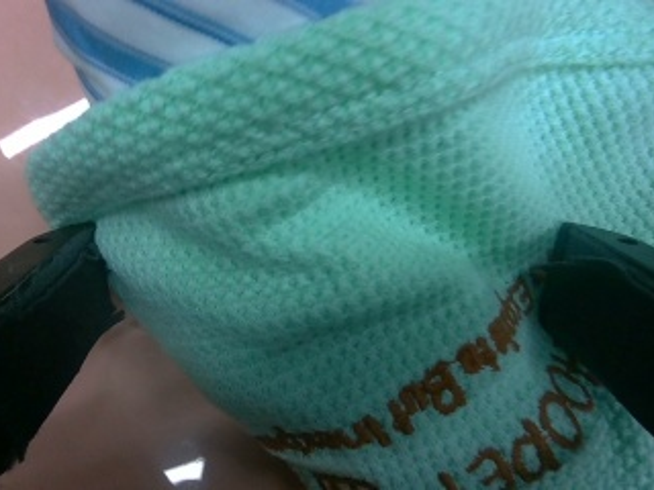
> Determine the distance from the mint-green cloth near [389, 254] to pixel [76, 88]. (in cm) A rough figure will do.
8 cm
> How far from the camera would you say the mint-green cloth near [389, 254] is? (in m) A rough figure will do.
0.07 m
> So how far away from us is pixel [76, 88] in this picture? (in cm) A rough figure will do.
9 cm
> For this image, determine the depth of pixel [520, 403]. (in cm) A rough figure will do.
8 cm
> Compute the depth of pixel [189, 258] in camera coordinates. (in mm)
70 mm
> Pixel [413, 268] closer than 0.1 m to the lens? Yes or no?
Yes
